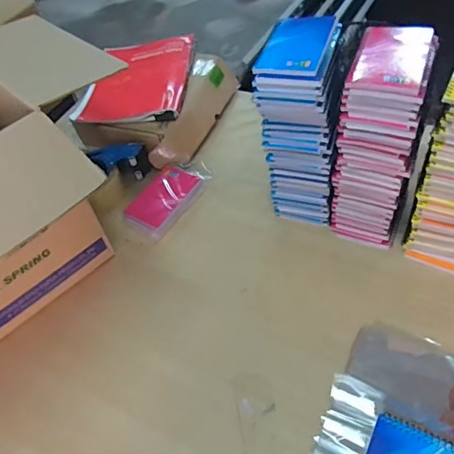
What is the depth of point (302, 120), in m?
0.648
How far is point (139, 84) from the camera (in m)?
0.934
